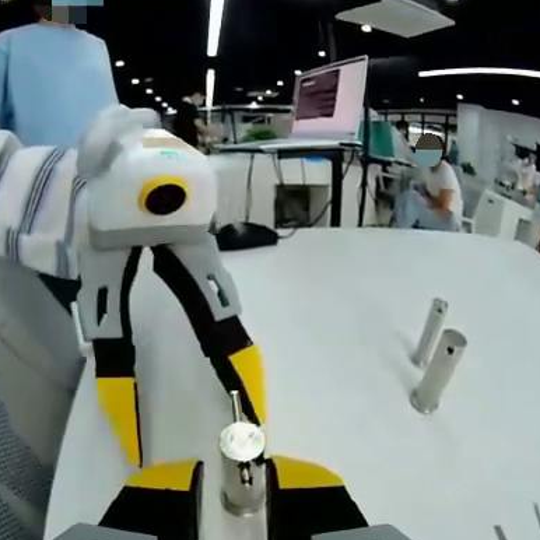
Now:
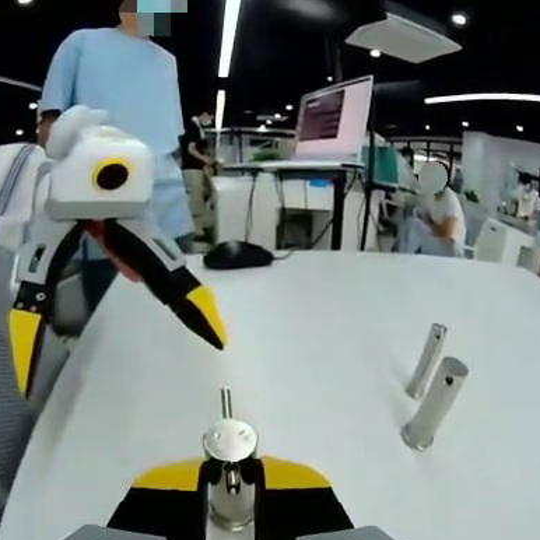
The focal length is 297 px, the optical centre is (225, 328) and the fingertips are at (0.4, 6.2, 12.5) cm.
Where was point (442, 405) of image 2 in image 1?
[445, 372]
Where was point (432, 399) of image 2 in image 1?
[435, 368]
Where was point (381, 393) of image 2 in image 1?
[386, 363]
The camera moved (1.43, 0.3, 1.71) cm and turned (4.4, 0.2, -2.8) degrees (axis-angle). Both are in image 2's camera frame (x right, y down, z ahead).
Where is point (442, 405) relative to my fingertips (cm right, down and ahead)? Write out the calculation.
Match in image 1: (445, 372)
Lens distortion: too large to triangulate
Depth by eye ≈ 13.8 cm
Right of the camera ≈ 13.0 cm
Down from the camera ≈ 4.6 cm
Offset = (right, down, depth) − fingertips = (13.0, 4.6, 13.8) − (0.4, 6.2, 12.5) = (12.6, -1.6, 1.3) cm
Between the fingers? no
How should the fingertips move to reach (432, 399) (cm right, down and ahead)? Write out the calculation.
Match in image 1: (435, 368)
Lens distortion: too large to triangulate
Depth by eye ≈ 14.4 cm
Right of the camera ≈ 12.5 cm
Down from the camera ≈ 4.3 cm
Offset = (right, down, depth) − fingertips = (12.5, 4.3, 14.4) − (0.4, 6.2, 12.5) = (12.1, -1.9, 1.9) cm
Between the fingers? no
